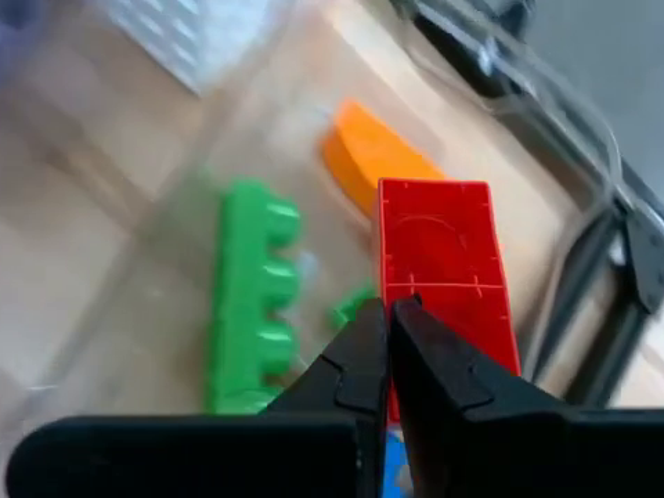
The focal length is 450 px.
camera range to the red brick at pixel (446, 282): 12.3 centimeters
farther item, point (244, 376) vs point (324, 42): point (324, 42)
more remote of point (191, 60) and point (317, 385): point (191, 60)
